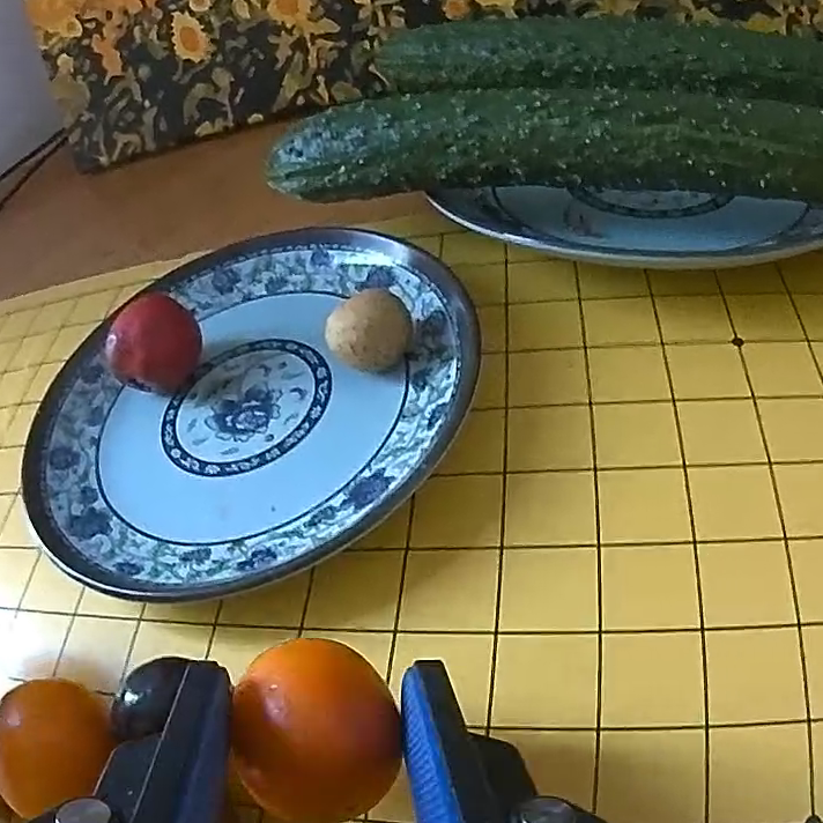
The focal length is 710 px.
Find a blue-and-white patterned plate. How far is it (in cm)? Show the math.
Location: (219, 487)
Edge pixels: (31, 523), (470, 303)
Span in the image = sqrt((470 - 31)^2 + (523 - 303)^2) = 491 px
Actual span ≈ 14.5 cm
Depth = focal length * actual span / span in the image = 710 * 14.5 / 491 = 21.0 cm
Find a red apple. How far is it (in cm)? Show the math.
Location: (155, 340)
Edge pixels: (107, 330), (200, 352)
Span in the image = sqrt((200 - 107)^2 + (352 - 330)^2) = 96 px
Actual span ≈ 3.1 cm
Depth = focal length * actual span / span in the image = 710 * 3.1 / 96 = 22.9 cm
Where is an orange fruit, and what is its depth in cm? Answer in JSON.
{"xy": [316, 726], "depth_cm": 11.4}
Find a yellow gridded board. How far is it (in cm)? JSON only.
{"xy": [726, 549], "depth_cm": 14.7}
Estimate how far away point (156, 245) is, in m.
0.32
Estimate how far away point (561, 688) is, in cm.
14.3
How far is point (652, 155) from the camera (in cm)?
17.1
